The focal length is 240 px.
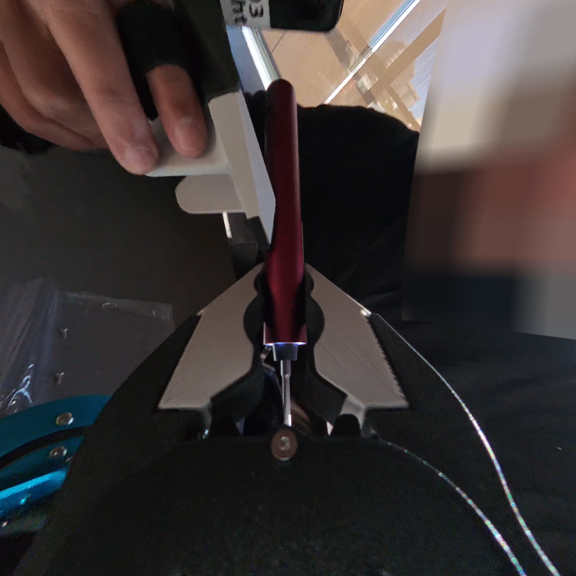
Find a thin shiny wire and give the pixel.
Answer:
(484, 437)

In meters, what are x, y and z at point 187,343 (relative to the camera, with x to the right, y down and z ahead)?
(-0.033, 0.019, 0.081)

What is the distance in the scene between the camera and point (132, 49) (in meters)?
0.10

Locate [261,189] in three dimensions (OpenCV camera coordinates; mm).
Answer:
(-12, -45, 111)

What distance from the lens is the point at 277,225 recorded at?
12.3 centimetres

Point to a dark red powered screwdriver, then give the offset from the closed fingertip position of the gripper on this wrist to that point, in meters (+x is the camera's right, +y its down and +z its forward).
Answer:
[283, 187], offset (-0.002, -0.039, -0.025)

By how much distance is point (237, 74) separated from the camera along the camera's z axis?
98 mm

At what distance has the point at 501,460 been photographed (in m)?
0.25

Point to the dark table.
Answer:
[514, 374]

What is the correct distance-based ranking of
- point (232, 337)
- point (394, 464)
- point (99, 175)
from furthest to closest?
point (99, 175) > point (232, 337) > point (394, 464)

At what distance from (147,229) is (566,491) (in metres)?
0.50

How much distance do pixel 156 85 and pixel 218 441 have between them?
0.13 metres

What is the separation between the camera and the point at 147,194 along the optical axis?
32.0 cm

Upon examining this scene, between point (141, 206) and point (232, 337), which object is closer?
point (232, 337)

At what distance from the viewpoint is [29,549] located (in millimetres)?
41

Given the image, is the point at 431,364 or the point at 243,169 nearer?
the point at 243,169

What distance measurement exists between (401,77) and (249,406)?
8.931ft

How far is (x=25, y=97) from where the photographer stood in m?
0.12

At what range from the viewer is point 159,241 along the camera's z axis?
30.1 cm

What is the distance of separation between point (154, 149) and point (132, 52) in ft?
0.12
